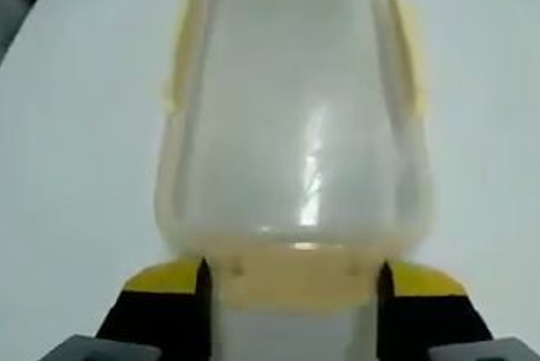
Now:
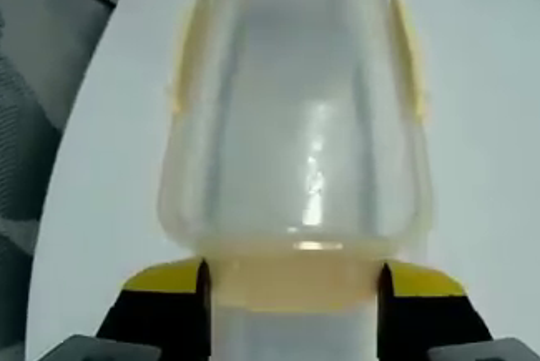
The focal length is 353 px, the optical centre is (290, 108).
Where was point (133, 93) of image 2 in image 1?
[28, 136]
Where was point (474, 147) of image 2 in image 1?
out of view
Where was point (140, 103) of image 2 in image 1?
[33, 154]
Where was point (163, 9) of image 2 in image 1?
[90, 0]
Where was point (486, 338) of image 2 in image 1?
on the gripper
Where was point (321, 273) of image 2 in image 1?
moved
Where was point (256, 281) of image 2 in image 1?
moved
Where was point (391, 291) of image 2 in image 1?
on the gripper
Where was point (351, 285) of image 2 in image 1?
moved
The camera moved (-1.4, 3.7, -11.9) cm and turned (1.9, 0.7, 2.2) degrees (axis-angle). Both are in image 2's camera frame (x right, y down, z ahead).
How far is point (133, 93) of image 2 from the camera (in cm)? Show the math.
Match in image 1: (28, 136)
Lens distortion: too large to triangulate
Estimated depth ≈ 26.5 cm
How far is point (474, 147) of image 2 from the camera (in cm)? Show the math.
Match in image 1: out of view, so can't triangulate
Estimated depth ≈ 24.1 cm
